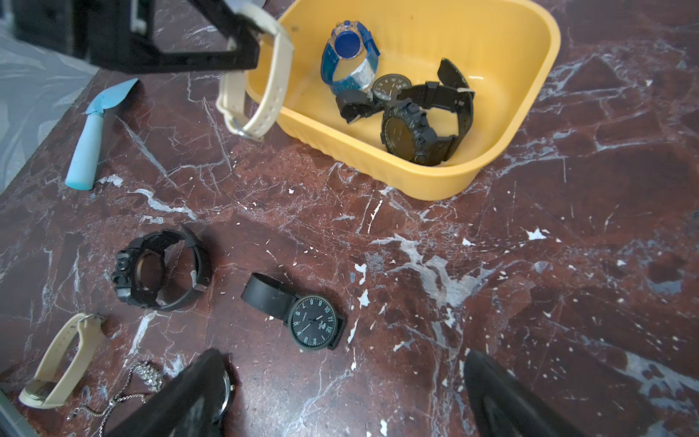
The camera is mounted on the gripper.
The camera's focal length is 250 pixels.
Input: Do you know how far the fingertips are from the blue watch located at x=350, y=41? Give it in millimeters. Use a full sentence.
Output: The separation between the fingertips and the blue watch located at x=350, y=41 measures 306 mm.
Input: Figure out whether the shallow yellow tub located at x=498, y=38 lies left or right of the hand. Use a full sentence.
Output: The side of the gripper that the shallow yellow tub located at x=498, y=38 is on is the right.
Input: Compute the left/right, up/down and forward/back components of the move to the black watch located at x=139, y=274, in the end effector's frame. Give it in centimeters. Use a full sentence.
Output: The TCP reaches the black watch located at x=139, y=274 after a tool-frame translation of 18.6 cm left, 5.4 cm down and 11.7 cm forward.
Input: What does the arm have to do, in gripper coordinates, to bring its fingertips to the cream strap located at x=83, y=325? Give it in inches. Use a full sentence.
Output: In the end effector's frame, the offset from the fingertips to the cream strap located at x=83, y=325 is 10.0 in left, 4.2 in down and 4.3 in forward.
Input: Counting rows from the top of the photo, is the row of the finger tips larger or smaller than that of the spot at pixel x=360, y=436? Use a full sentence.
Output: The row number is smaller for the finger tips.
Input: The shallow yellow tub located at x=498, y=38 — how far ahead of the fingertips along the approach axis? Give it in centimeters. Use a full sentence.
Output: Ignoring sideways offset, the shallow yellow tub located at x=498, y=38 is ahead of the fingertips along the tool axis by 19.5 cm.
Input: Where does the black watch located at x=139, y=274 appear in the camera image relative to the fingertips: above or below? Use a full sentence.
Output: In the camera image, the black watch located at x=139, y=274 is above the fingertips.
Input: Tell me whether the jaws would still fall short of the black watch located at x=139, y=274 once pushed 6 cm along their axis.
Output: Yes.
